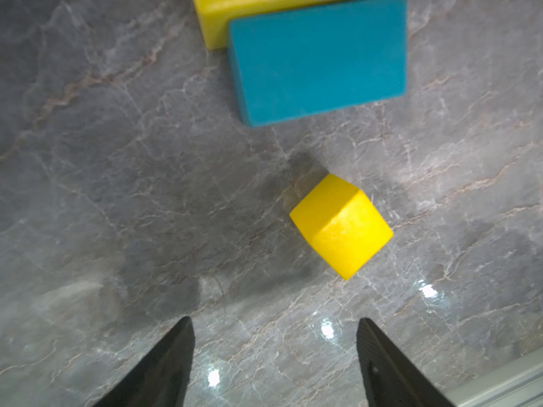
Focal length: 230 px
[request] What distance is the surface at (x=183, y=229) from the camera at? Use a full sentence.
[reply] The surface at (x=183, y=229) appears at a camera distance of 92 mm.
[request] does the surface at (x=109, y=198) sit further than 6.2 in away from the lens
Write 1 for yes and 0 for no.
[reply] 0
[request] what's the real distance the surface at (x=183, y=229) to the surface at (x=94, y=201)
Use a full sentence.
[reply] From the surface at (x=183, y=229) to the surface at (x=94, y=201) it is 32 mm.
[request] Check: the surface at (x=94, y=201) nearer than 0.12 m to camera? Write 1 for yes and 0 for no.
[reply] 1
